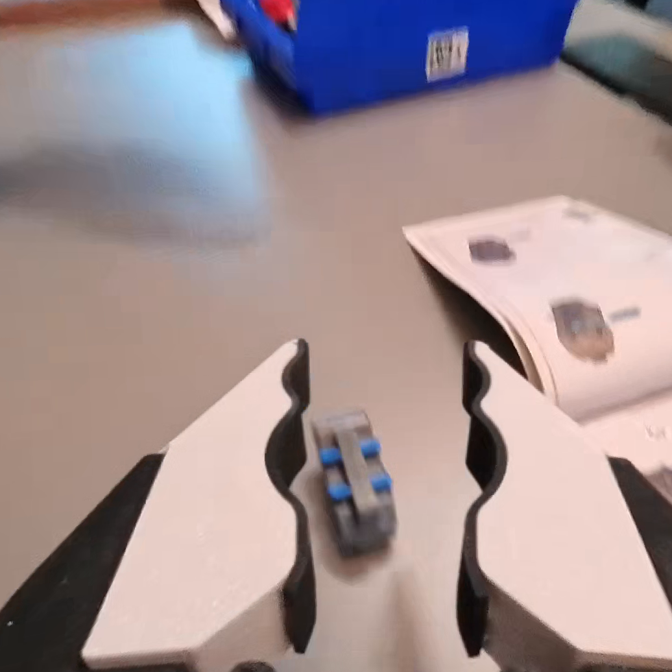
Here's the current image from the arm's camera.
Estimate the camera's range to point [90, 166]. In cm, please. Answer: Approx. 44.0 centimetres
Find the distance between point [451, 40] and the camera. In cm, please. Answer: Approx. 47.6 centimetres
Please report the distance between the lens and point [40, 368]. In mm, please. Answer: Approx. 294 millimetres
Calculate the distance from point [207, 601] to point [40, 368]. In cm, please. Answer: Approx. 26.6 centimetres
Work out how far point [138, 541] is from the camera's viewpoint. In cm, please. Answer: Approx. 7.6 centimetres
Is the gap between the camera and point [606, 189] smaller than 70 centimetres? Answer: Yes
